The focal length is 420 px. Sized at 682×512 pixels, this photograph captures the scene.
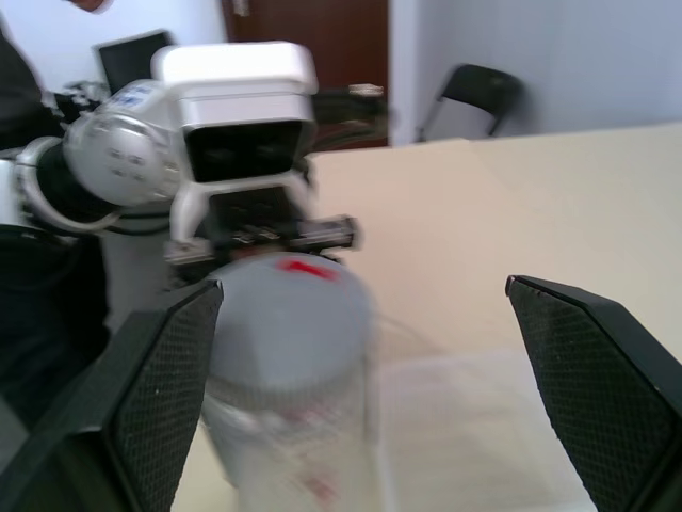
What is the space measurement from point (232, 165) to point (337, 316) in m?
0.08

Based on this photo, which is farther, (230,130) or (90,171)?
(90,171)

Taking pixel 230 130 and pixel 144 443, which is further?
pixel 230 130

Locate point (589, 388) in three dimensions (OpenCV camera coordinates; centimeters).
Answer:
(4.4, 2.3, 7.1)

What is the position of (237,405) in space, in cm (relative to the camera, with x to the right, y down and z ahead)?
(-2.4, 3.6, 10.1)

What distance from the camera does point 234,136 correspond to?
0.447 feet

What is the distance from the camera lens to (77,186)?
10.27 inches

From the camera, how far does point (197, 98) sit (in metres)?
0.13

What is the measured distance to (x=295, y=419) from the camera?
0.333ft

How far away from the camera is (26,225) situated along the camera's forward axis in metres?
0.28

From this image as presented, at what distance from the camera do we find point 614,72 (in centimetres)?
83.2

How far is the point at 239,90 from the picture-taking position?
0.422ft

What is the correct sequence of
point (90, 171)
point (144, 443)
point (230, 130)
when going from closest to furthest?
point (144, 443) → point (230, 130) → point (90, 171)

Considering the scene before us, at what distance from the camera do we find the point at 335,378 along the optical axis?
99 millimetres

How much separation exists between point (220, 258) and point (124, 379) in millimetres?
106

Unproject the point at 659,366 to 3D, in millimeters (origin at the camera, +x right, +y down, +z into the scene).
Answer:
(48, 17, 62)

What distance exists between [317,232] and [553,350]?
107 millimetres

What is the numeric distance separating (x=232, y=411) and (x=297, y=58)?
10.7cm

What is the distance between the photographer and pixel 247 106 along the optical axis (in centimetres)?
13.0

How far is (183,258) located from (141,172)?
0.341ft

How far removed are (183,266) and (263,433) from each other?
0.274ft

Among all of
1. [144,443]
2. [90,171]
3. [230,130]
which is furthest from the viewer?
[90,171]

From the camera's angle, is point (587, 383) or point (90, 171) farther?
point (90, 171)
